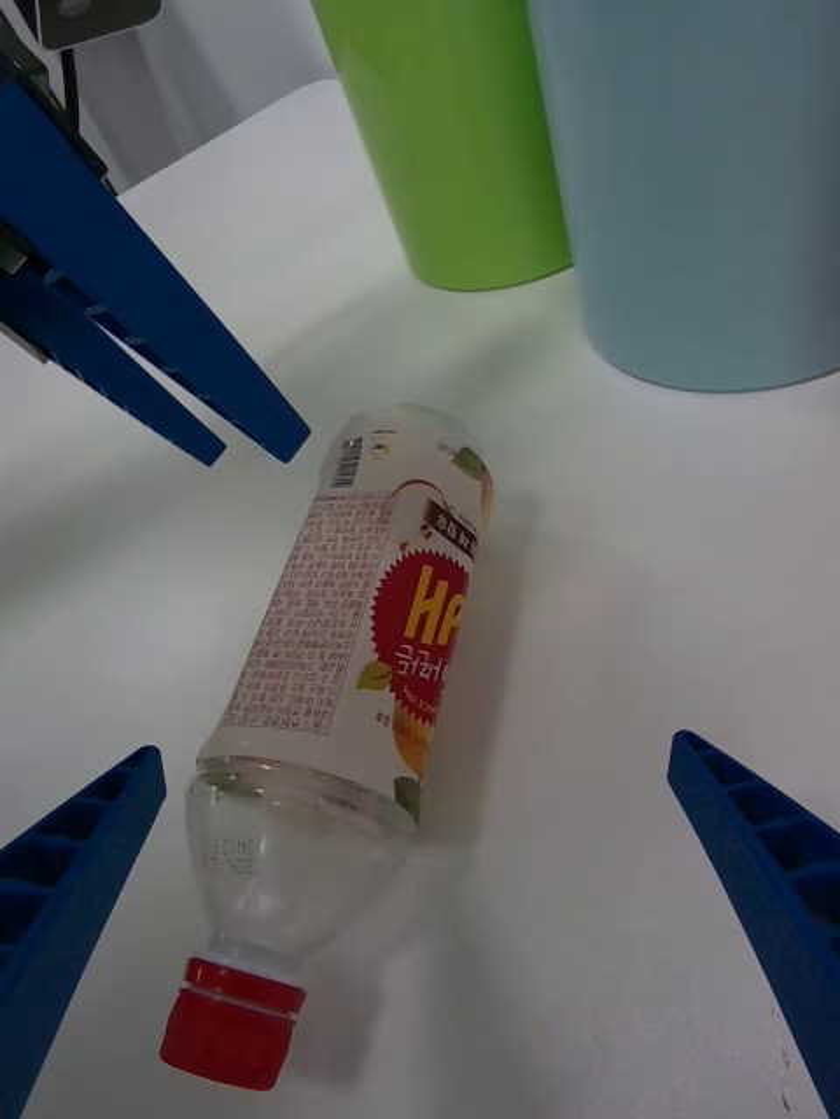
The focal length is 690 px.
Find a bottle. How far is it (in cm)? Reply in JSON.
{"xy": [315, 775], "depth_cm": 18.0}
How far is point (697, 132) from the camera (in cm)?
22.3
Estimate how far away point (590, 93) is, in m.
0.236
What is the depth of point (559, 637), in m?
0.252
